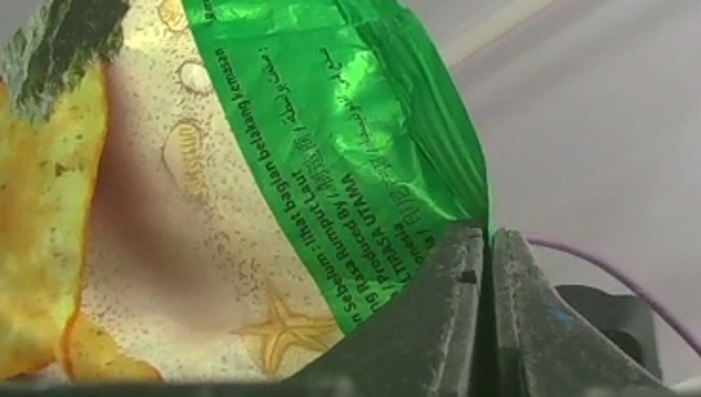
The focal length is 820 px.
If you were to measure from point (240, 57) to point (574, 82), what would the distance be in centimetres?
74.7

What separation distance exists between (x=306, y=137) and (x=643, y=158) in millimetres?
720

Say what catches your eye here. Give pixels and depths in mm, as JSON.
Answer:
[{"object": "crisp packet", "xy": [221, 99], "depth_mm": 149}]

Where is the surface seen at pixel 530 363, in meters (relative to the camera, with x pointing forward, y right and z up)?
(0.083, 0.018, -0.017)

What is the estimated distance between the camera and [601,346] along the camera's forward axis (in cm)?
8.7

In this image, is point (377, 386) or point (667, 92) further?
point (667, 92)

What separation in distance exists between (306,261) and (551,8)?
778 millimetres

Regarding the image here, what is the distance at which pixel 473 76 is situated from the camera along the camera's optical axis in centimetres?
92.4

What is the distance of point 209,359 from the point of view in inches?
5.65

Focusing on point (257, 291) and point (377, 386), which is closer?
point (377, 386)

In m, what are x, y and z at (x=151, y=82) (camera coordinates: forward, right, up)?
(0.152, -0.034, 0.021)

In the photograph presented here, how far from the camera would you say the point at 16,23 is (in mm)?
682

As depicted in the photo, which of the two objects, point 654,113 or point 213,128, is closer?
point 213,128

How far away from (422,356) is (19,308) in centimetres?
8.7

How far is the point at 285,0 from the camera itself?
0.152 m

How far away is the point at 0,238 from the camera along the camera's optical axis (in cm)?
15.6

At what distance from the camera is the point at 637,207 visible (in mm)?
803

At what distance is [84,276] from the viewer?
14.9 centimetres
